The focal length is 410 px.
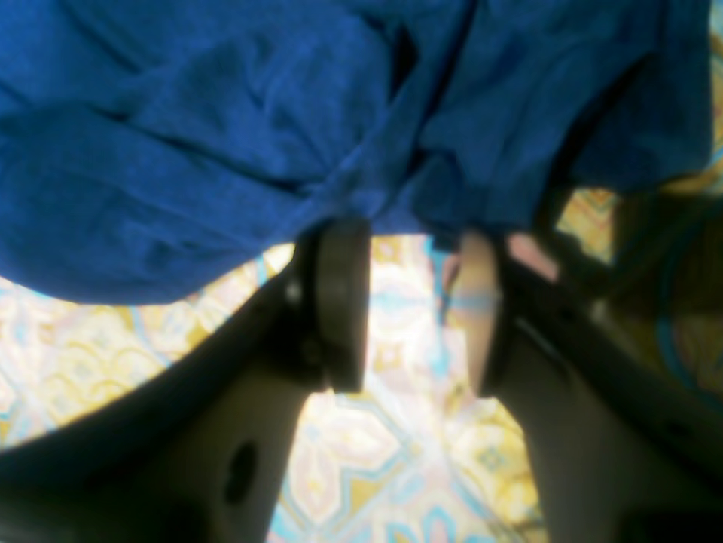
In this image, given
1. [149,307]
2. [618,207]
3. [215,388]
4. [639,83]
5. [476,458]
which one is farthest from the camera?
[149,307]

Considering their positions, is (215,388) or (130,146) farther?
(130,146)

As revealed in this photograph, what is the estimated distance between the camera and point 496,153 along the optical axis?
0.420 ft

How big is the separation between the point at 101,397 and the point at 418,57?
24.2cm

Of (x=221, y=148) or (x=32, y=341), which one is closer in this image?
(x=221, y=148)

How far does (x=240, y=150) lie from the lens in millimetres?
156

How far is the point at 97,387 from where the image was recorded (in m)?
0.246

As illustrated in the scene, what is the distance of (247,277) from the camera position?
0.603 feet

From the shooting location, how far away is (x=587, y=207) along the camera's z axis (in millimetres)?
142

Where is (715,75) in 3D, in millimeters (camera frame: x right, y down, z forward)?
(117, -65, 123)

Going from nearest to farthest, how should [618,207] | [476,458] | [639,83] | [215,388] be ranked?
[215,388] → [639,83] → [618,207] → [476,458]

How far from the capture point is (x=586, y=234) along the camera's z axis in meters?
0.144

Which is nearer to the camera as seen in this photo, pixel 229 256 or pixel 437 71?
pixel 437 71

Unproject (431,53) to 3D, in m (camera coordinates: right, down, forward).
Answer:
(0.022, -0.069, 0.130)

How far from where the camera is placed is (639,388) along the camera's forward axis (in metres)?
0.057

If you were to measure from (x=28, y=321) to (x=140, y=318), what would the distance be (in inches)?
3.31

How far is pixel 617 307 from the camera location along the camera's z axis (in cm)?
14.2

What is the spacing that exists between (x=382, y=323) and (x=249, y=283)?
59 millimetres

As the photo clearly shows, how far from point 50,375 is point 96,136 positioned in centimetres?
16.4

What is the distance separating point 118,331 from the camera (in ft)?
0.770

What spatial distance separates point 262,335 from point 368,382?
0.370ft

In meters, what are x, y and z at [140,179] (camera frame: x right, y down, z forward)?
(-0.082, -0.035, 0.165)

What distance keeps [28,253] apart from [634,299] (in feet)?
0.777
